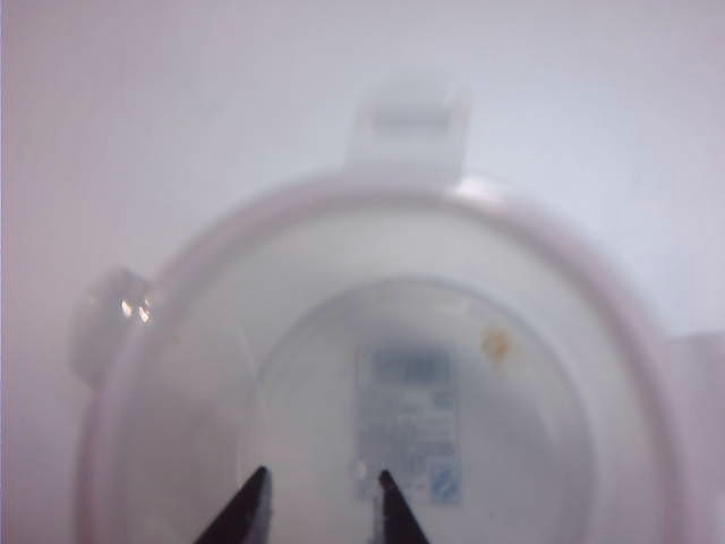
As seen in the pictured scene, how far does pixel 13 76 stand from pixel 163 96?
4.33 inches

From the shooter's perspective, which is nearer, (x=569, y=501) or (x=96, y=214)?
(x=569, y=501)

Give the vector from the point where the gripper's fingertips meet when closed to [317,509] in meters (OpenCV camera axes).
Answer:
(-0.012, 0.059, 0.113)

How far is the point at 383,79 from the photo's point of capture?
251mm

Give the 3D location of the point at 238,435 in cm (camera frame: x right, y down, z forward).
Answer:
(-5.6, 7.2, 22.4)

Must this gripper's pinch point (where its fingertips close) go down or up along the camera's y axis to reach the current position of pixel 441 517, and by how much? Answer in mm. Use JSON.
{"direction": "down", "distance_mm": 57}

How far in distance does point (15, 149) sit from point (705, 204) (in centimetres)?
34.8

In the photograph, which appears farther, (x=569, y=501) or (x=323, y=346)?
(x=323, y=346)

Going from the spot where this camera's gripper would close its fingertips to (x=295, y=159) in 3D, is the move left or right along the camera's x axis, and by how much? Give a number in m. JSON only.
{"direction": "left", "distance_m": 0.027}

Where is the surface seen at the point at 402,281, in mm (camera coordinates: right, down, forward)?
(15, 5, 225)

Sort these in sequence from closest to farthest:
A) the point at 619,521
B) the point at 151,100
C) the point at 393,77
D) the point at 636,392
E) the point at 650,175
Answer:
1. the point at 636,392
2. the point at 619,521
3. the point at 650,175
4. the point at 393,77
5. the point at 151,100

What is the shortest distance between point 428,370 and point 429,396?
0.010 m

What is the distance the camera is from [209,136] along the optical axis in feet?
0.869

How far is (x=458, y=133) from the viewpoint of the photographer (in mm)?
236

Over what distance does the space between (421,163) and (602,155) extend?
0.076 meters

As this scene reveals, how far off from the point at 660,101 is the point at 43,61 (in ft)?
1.087

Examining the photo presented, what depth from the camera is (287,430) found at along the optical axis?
0.219 metres

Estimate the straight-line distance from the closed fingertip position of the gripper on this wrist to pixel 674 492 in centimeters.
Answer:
8.2

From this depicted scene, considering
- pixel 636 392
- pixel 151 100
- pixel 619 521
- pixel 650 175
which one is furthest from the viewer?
pixel 151 100

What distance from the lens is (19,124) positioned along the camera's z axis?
0.974 ft

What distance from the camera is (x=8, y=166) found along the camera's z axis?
0.291 meters

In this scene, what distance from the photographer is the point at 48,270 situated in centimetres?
26.8

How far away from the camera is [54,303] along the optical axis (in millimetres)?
262

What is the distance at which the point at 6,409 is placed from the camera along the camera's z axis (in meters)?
0.253

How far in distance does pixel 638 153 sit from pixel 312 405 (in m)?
0.173

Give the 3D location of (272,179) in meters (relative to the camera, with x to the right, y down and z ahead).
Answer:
(-0.047, -0.044, 0.251)

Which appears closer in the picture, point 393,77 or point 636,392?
point 636,392
